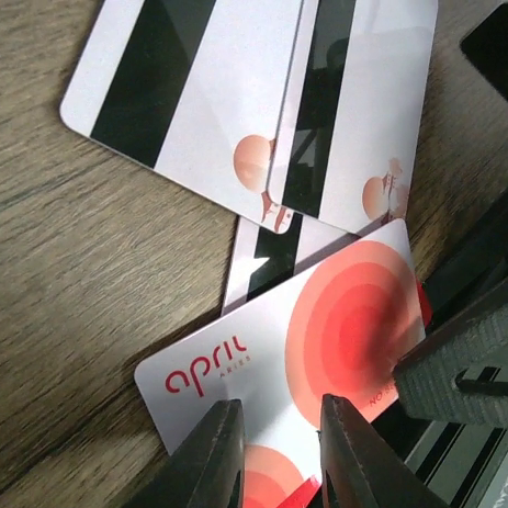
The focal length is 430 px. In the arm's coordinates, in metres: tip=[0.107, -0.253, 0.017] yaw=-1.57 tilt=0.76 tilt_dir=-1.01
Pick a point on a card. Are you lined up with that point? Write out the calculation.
Card: at (177, 87)
Going straight down, the gripper lands at: (257, 411)
Gap right in the picture ≈ -0.019 m
Gap up in the picture ≈ 0.072 m
Picture right, in the arm's axes = (cos(yaw), sin(yaw)) = (cos(-1.57), sin(-1.57)) = (0.001, -1.000)
Picture up, in the arm's axes = (-sin(yaw), cos(yaw)) = (1.000, 0.001)
Move = gap right · picture right + gap up · picture up = -0.019 · (0.001, -1.000) + 0.072 · (1.000, 0.001) = (0.072, 0.019) m
Target = tip + move = (0.107, -0.253) + (0.072, 0.019) = (0.179, -0.234) m
Distance to move = √(0.072² + 0.019²) = 0.074 m
Lined up (within 0.02 m)? 0.074 ≥ 0.02, so no
